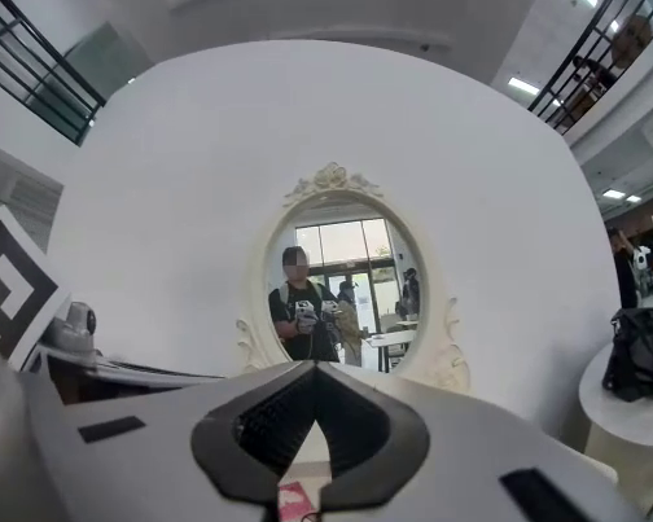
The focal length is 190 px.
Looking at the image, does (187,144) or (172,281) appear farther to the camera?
(187,144)

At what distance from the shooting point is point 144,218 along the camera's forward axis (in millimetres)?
524

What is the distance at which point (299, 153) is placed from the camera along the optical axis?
0.584 metres

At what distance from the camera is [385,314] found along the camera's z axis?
50.9 centimetres

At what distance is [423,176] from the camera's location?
0.561m

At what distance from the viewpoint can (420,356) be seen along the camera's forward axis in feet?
1.460

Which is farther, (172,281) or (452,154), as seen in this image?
(452,154)

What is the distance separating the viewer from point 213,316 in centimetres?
48.0

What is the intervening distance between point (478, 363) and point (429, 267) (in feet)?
1.029

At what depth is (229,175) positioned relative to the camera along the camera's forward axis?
567 mm

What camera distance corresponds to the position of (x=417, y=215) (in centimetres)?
52.7

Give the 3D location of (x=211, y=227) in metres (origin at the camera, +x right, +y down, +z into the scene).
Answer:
(-0.346, -0.105, 0.533)

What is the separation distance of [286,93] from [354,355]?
0.983 m

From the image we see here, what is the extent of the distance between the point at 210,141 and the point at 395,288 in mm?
810

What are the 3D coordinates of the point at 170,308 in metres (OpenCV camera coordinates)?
(-0.467, 0.141, 0.475)

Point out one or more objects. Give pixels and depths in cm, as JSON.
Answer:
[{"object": "person", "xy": [296, 307], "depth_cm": 51.4}]

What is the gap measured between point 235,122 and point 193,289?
24.81 inches
